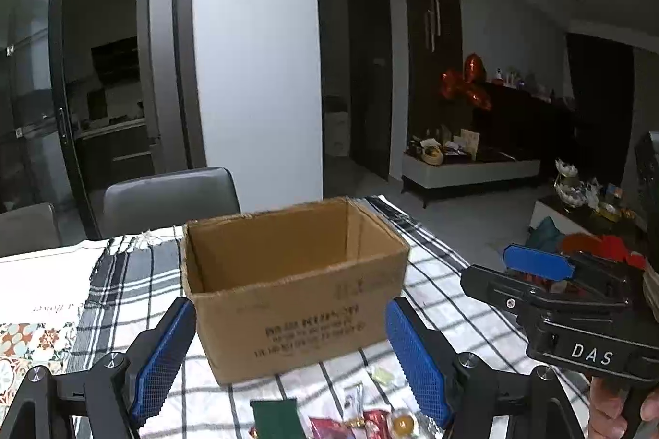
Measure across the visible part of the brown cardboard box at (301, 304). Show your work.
True size ≈ 20.1 cm
Edge pixels: (286, 208), (311, 363)
Apparent size = √((311 − 286)² + (363 − 208)²) = 157 px
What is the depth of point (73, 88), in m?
2.609
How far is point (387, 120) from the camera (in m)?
2.682
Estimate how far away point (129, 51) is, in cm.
261.1
